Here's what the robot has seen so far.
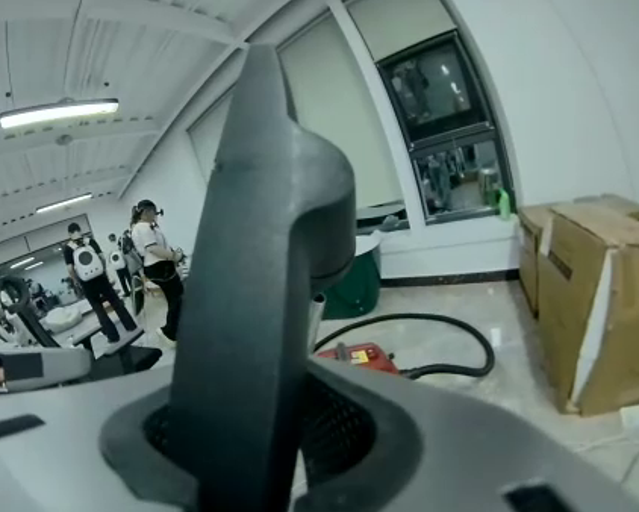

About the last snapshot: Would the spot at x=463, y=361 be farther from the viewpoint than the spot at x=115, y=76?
no

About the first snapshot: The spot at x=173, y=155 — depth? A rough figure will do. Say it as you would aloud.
nine feet

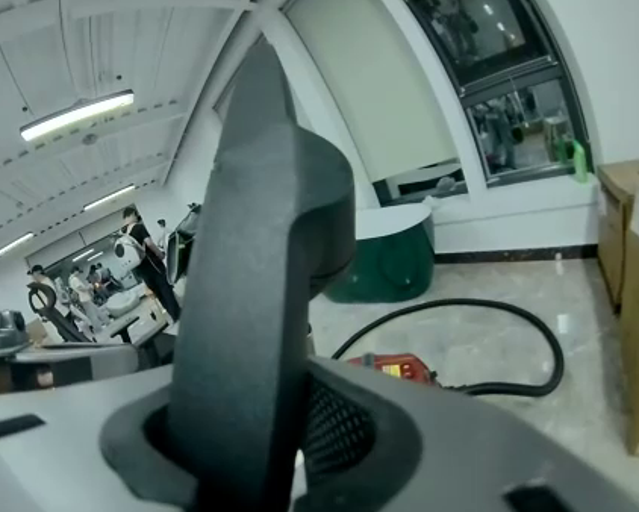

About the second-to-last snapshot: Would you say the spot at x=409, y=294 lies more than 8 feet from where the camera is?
no

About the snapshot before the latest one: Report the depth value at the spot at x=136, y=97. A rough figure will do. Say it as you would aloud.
six feet

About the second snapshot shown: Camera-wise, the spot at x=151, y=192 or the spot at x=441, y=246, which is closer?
the spot at x=441, y=246

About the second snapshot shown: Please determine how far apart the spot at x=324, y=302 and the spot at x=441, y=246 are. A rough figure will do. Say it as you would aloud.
three feet

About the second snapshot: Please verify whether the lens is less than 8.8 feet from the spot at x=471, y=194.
yes

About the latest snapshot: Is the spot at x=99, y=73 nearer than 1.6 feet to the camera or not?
no

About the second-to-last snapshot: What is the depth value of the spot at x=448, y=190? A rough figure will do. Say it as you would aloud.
six feet

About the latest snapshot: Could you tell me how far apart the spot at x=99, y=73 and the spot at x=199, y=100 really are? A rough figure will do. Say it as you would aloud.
five feet

